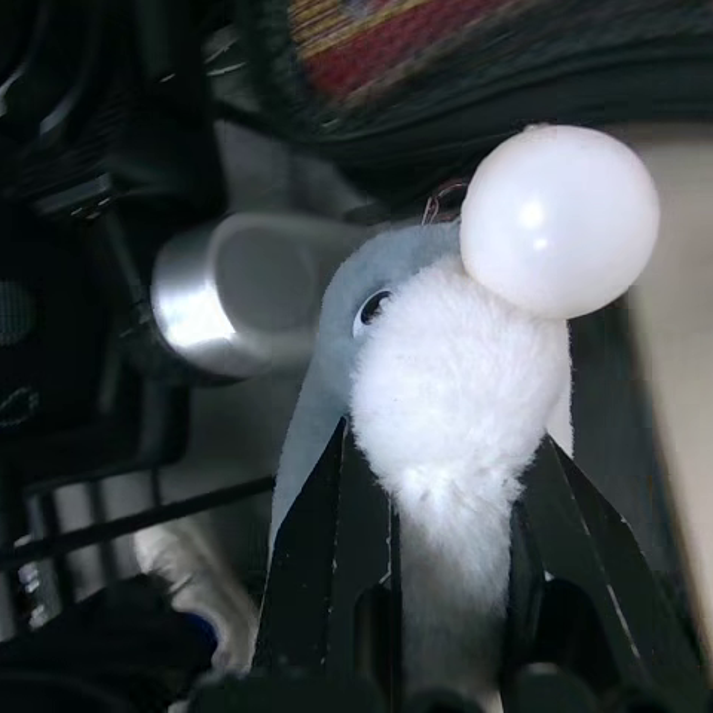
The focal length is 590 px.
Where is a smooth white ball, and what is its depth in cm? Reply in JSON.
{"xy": [560, 220], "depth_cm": 6.2}
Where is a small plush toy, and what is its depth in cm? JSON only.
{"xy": [449, 401], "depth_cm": 6.7}
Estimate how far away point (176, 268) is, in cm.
27.9
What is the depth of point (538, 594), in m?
0.062
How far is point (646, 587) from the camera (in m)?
0.062
